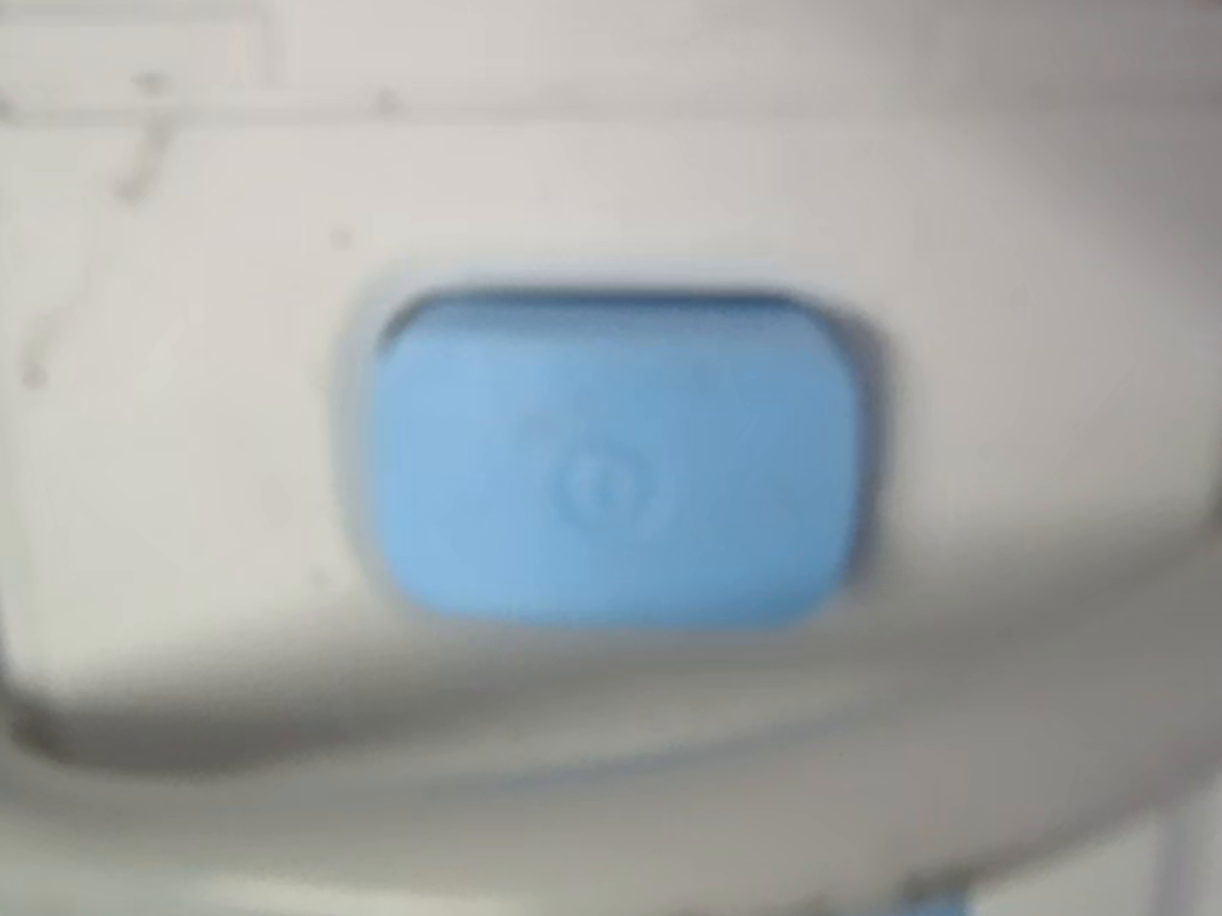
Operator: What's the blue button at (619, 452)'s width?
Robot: 1.5 cm
